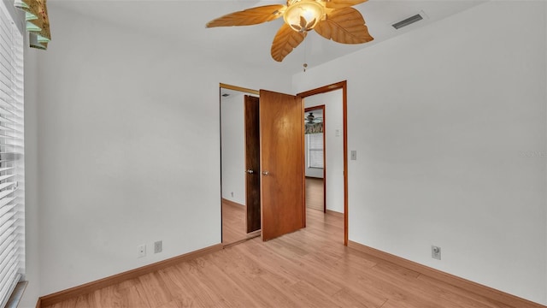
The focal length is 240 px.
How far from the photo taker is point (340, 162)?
4324mm

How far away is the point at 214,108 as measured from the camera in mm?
2873

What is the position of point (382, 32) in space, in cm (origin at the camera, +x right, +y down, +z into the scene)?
(110, -122, 241)

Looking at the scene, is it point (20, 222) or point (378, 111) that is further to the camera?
point (378, 111)

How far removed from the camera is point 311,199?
18.4 ft

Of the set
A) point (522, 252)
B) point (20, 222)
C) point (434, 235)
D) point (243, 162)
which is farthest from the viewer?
point (243, 162)

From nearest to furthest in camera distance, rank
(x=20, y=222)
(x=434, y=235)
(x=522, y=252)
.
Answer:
1. (x=20, y=222)
2. (x=522, y=252)
3. (x=434, y=235)

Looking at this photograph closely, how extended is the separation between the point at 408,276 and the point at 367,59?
2325mm

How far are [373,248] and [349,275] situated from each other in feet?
1.95

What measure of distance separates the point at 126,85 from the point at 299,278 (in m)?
2.45

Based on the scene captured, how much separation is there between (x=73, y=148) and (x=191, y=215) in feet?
4.12

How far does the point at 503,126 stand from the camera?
74.8 inches

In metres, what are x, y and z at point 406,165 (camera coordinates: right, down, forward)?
(1.37, 0.12, 2.46)

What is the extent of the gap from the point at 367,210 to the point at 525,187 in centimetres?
134

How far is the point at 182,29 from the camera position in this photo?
7.51 feet

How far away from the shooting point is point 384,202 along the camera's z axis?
2.64 metres

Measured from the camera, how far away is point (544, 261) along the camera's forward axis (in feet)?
5.74

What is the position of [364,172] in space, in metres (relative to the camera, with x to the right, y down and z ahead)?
(1.07, 0.22, 2.79)

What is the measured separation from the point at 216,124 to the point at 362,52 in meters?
1.93

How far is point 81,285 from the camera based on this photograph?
79.8 inches

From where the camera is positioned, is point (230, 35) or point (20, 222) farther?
point (230, 35)

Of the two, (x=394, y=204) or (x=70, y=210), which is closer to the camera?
(x=70, y=210)

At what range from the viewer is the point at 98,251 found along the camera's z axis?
2.11 m
